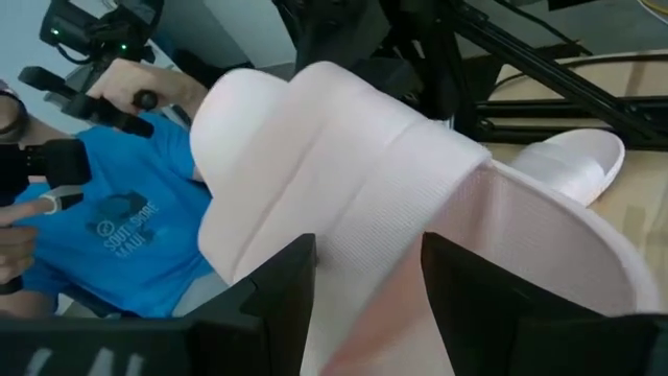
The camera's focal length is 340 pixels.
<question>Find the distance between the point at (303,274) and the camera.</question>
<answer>8.2 centimetres</answer>
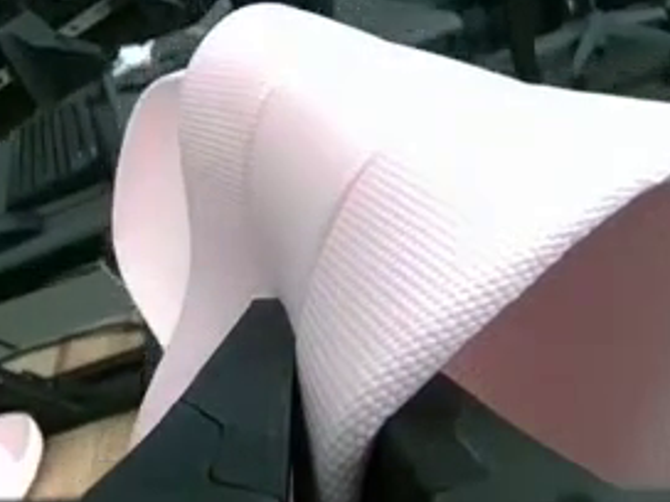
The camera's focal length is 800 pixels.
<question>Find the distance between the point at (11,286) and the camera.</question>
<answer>97.2 centimetres</answer>
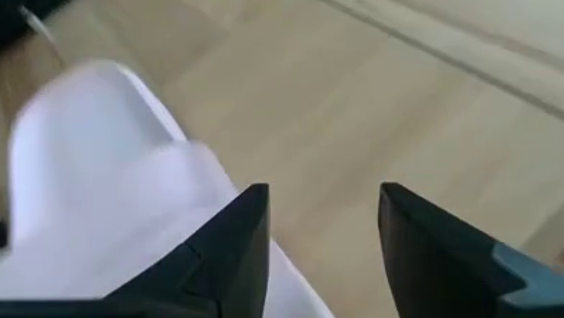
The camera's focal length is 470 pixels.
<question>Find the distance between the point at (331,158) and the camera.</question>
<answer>20.0 centimetres</answer>
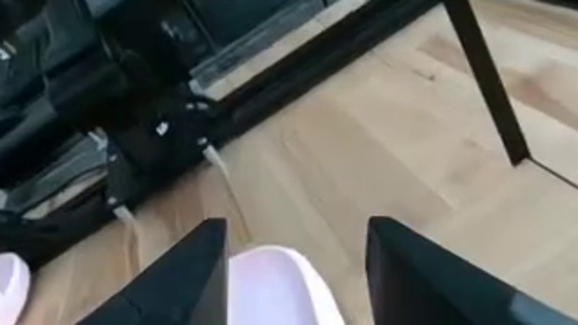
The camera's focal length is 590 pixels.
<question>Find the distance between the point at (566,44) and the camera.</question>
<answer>44.4 centimetres</answer>
